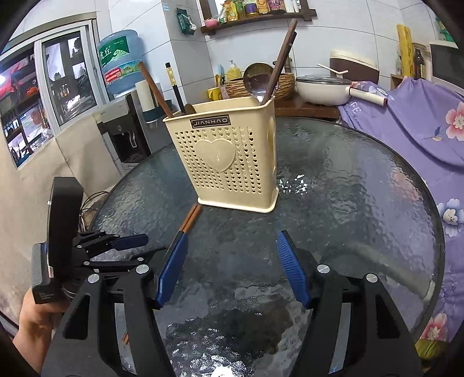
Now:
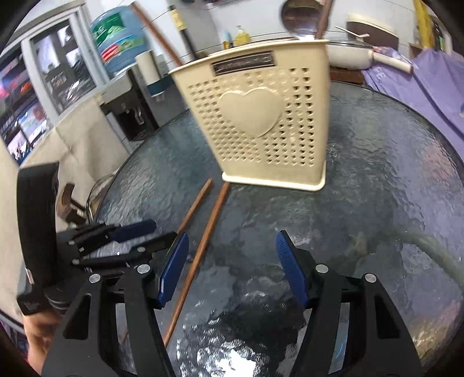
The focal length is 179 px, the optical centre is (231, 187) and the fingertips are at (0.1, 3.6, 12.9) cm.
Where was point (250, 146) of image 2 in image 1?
[216, 178]
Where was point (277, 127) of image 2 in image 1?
[233, 165]
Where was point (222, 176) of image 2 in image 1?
[198, 200]
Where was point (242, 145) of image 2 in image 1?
[210, 177]
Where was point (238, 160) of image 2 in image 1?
[208, 187]
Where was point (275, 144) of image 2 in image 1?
[233, 177]
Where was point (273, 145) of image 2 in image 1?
[232, 178]
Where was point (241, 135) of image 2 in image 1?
[209, 170]
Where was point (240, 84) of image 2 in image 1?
[208, 135]
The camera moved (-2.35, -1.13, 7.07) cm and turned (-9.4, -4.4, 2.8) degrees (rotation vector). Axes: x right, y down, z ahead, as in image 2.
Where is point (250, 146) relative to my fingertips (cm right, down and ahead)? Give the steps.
Match in image 1: (216, 178)
Lens distortion: small
With the camera's turn undone = (216, 178) rotated by (9.4, 4.4, -2.8) degrees = (228, 149)
Parallax in x = 228 - 250 = -22 px
Pixels from centre = 228 - 231 = -3 px
Depth = (focal length * move right - pixels from centre * move ahead) / parallax = (179 * (-2.35) - (-3) * 7.07) / (-22) = (-420.65 - (-21.21)) / (-22) = -399.44 / (-22) = 18.2 cm
Right of the camera = (x - centre x) * depth / focal length = (250 - 231) * 18.2 / 179 = 1.9 cm
Down from the camera = (y - centre y) * depth / focal length = (146 - 187) * 18.2 / 179 = -4.2 cm
From the fingertips = (right, down, depth) - fingertips = (1.9, -4.2, 18.2) - (0.1, 3.6, 12.9) = (1.8, -7.8, 5.3) cm
Is that point where the fingertips would close? no
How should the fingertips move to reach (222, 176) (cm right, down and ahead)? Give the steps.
Match in image 1: (198, 200)
Lens distortion: too large to triangulate
Depth: about 24.4 cm
Right of the camera = (x - centre x) * depth / focal length = (222 - 231) * 24.4 / 179 = -1.2 cm
Down from the camera = (y - centre y) * depth / focal length = (176 - 187) * 24.4 / 179 = -1.5 cm
From the fingertips = (right, down, depth) - fingertips = (-1.2, -1.5, 24.4) - (0.1, 3.6, 12.9) = (-1.3, -5.1, 11.5) cm
Is that point where the fingertips would close? no
